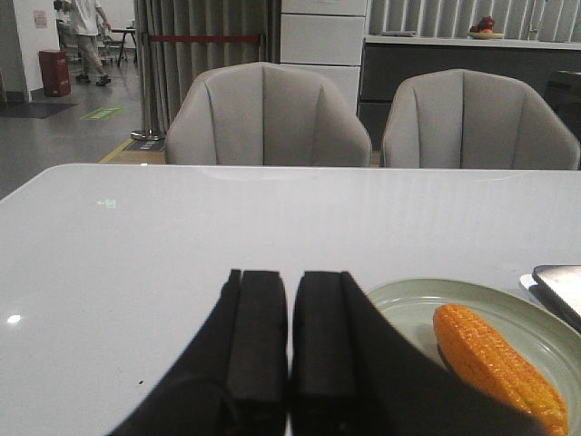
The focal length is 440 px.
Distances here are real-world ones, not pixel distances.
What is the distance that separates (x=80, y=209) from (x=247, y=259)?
11.11 inches

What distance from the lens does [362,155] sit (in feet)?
3.488

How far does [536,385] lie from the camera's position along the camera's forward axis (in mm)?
296

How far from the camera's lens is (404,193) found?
29.70 inches

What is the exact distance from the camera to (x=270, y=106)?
114.3 cm

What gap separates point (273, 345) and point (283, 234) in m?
0.513

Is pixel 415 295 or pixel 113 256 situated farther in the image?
pixel 113 256

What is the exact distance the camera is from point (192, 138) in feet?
3.368

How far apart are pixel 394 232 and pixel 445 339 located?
26.4 cm

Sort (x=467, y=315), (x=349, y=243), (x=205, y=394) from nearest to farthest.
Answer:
(x=205, y=394) < (x=467, y=315) < (x=349, y=243)

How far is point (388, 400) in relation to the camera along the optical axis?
0.065 metres

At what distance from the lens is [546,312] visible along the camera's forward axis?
399mm

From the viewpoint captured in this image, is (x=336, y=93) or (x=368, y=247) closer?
(x=368, y=247)

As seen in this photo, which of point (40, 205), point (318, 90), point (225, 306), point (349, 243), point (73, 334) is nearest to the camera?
point (225, 306)

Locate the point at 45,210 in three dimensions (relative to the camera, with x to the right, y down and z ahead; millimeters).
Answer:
(-351, 18, 641)

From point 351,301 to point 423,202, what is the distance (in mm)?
655

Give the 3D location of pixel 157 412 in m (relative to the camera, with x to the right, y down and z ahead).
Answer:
(-0.019, 0.031, 0.065)

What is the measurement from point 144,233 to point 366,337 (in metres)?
0.543

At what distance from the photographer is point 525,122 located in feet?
3.720

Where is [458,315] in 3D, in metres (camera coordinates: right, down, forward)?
(0.137, 0.096, 0.366)

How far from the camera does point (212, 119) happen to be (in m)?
1.083

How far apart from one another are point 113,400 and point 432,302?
0.968 ft
